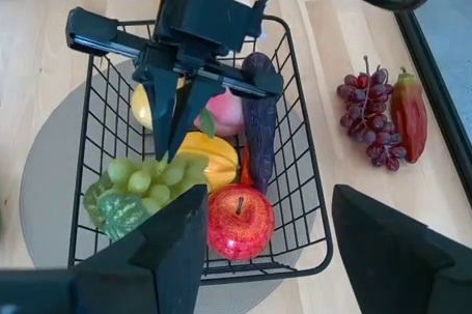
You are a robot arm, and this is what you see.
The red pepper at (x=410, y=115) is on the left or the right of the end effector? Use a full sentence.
In this image, the red pepper at (x=410, y=115) sits on the gripper's right.

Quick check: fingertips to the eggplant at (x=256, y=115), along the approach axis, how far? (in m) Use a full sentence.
Ignoring sideways offset, the eggplant at (x=256, y=115) is ahead of the fingertips along the tool axis by 0.277 meters.

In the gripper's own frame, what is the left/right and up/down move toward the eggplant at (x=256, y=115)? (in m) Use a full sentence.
Aligning the claw with the eggplant at (x=256, y=115) in the gripper's frame takes 0.018 meters right and 0.047 meters down.

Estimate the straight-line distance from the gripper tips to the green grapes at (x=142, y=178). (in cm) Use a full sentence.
The gap from the gripper tips to the green grapes at (x=142, y=178) is around 17.1 centimeters.

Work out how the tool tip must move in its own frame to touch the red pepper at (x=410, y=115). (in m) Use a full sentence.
The hand-frame displacement from the fingertips to the red pepper at (x=410, y=115) is 0.233 meters right, 0.065 meters down and 0.346 meters forward.

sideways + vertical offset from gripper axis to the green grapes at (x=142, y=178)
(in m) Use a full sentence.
The in-plane displacement from the gripper axis to the green grapes at (x=142, y=178) amounts to 0.079 meters left and 0.060 meters down.

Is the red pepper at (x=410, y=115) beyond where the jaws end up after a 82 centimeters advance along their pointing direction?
no

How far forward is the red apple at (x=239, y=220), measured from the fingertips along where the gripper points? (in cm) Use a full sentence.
The approach-axis offset between the TCP and the red apple at (x=239, y=220) is 19.8 centimeters.

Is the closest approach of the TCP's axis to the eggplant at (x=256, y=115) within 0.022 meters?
no

